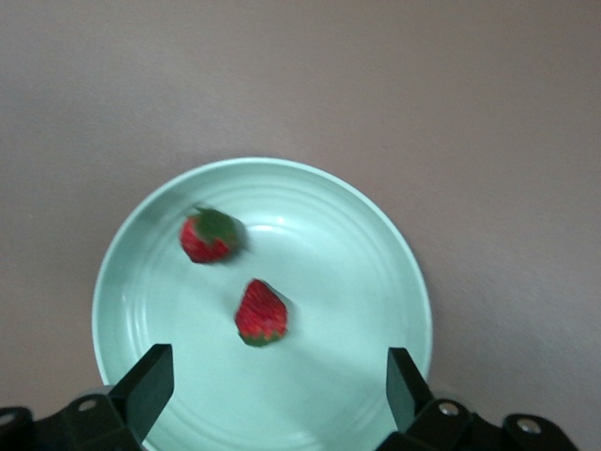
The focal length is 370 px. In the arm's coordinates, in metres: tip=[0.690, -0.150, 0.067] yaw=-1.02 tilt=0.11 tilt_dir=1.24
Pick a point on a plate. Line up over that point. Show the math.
Plate: pixel (404, 282)
Where the gripper would land: (294, 327)
Error right in the image ~ 0.065 m
Error up in the image ~ 0.030 m
Image right, in the arm's axes = (cos(yaw), sin(yaw)) = (cos(-1.02), sin(-1.02)) = (0.523, -0.852)
Image up, in the arm's axes = (-sin(yaw), cos(yaw)) = (0.852, 0.523)
Move = error right * image right + error up * image up = 0.065 * (0.523, -0.852) + 0.030 * (0.852, 0.523) = (0.060, -0.040) m
New position = tip + move = (0.690, -0.150) + (0.060, -0.040) = (0.750, -0.190) m
Length of the move = sqrt(0.060**2 + (-0.040)**2) = 0.072 m
Lined up before moving (within 0.02 m)? 0.072 >= 0.02, so no
